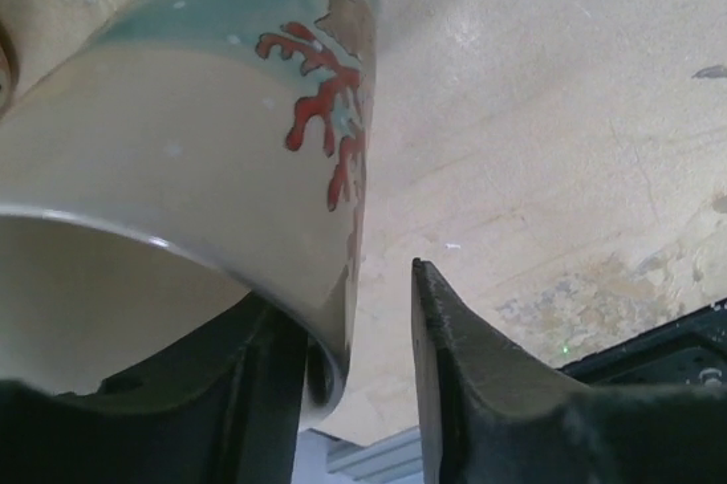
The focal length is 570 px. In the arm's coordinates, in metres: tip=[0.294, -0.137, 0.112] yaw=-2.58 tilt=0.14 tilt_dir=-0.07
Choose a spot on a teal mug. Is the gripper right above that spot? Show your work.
Teal mug: at (218, 143)
Where the gripper would land: (399, 58)
Gap right in the image: about -0.023 m
Gap up in the image: about 0.051 m, after correcting for the viewing angle (in raw pixels, the point is below the landing spot)
Image right, in the arm's axes = (cos(yaw), sin(yaw)) = (cos(-2.58), sin(-2.58)) = (-0.846, -0.533)
Image up, in the arm's axes = (-sin(yaw), cos(yaw)) = (0.533, -0.846)
Move = gap right * image right + gap up * image up = -0.023 * (-0.846, -0.533) + 0.051 * (0.533, -0.846) = (0.047, -0.031) m
Target = tip + move = (0.294, -0.137) + (0.047, -0.031) = (0.341, -0.168) m
Length of the move = sqrt(0.047^2 + (-0.031)^2) = 0.056 m
Lined up (within 0.02 m)? 0.056 >= 0.02, so no
